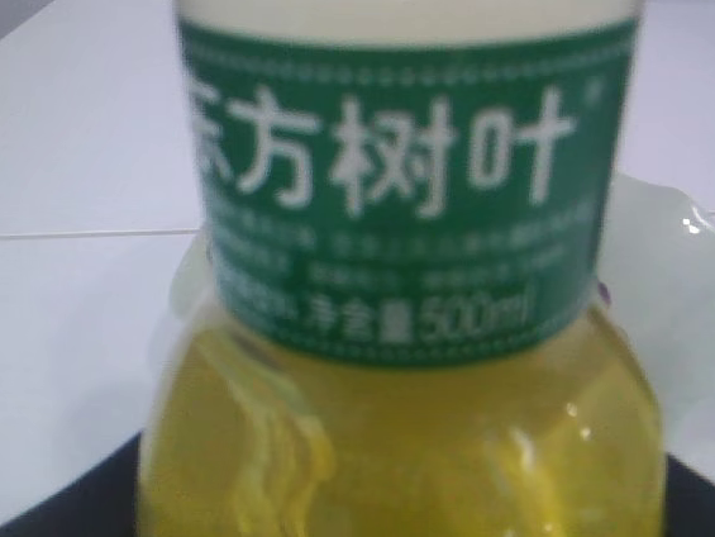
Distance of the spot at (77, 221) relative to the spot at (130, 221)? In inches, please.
1.1 in.
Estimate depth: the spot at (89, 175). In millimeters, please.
401 mm.
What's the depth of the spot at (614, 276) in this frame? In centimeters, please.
29.0 cm.
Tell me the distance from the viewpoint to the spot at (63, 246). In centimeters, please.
33.5 cm.
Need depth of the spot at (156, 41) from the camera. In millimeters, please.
636 mm.
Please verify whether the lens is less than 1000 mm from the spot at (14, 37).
Yes.
